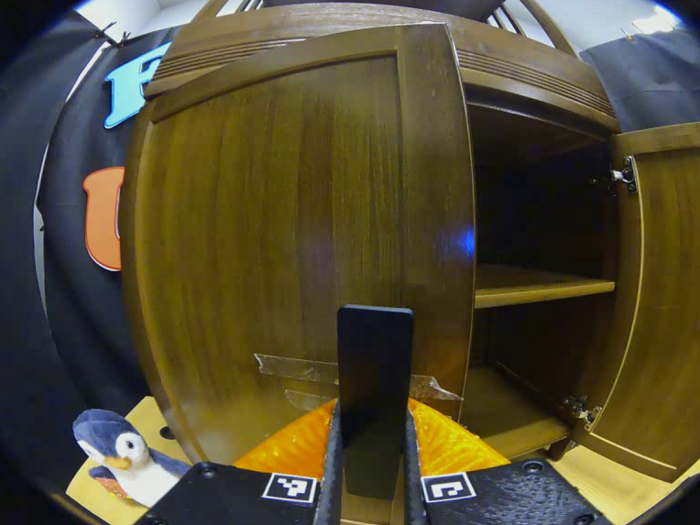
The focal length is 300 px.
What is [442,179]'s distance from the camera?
0.135 m

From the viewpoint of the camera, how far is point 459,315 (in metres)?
0.138

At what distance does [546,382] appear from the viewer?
0.374 m

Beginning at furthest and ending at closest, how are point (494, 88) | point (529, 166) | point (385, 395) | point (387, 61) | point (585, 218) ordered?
point (529, 166), point (585, 218), point (494, 88), point (387, 61), point (385, 395)

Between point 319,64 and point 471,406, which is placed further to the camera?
point 471,406

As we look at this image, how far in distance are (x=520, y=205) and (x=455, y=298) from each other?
427 mm

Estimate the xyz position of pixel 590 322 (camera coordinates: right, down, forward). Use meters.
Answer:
(0.325, 0.089, 0.292)

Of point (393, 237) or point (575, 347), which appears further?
point (575, 347)

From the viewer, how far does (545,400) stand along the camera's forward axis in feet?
1.186

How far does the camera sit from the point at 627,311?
228mm

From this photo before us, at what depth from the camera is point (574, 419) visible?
28.4cm

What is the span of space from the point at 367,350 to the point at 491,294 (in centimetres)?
17.7

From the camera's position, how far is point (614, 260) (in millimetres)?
251

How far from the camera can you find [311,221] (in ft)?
0.510

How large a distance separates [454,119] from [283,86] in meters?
0.109

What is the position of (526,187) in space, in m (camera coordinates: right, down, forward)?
(0.303, -0.153, 0.429)

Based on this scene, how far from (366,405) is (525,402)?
1.528 ft
